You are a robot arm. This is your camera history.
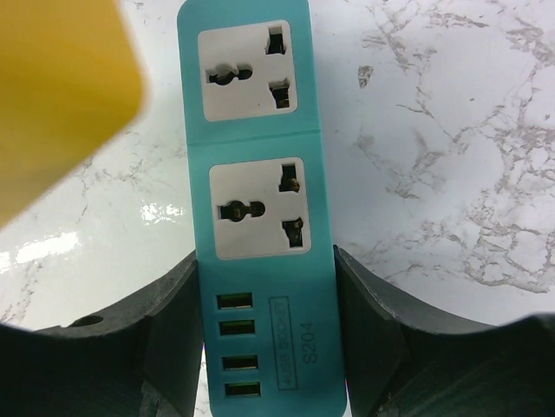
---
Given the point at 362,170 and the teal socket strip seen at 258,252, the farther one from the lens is the point at 362,170.
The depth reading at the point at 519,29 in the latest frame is 149 millimetres.
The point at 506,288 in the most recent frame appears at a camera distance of 143 millimetres.
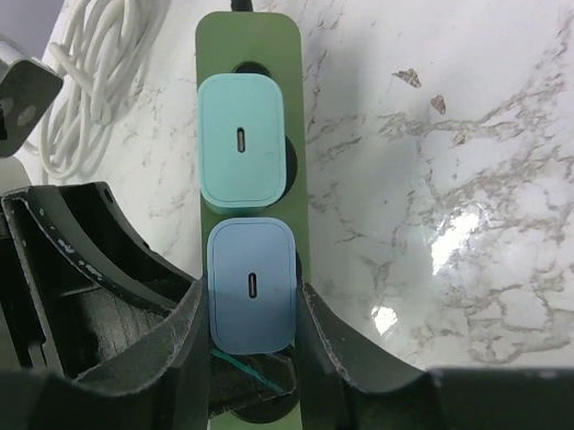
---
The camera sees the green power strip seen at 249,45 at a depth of 175 millimetres.
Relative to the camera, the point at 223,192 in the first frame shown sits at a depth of 120 millimetres.
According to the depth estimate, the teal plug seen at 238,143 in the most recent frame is 139 millimetres from the camera.
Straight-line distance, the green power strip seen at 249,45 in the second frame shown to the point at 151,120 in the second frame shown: 153 millimetres.
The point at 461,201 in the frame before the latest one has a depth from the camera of 148 millimetres.
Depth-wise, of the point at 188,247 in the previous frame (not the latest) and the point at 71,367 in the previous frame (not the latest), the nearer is the point at 71,367 in the previous frame (not the latest).
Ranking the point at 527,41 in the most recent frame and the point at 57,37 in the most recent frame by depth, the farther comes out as the point at 57,37 in the most recent frame.
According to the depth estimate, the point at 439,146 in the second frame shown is 190 millimetres from the camera.
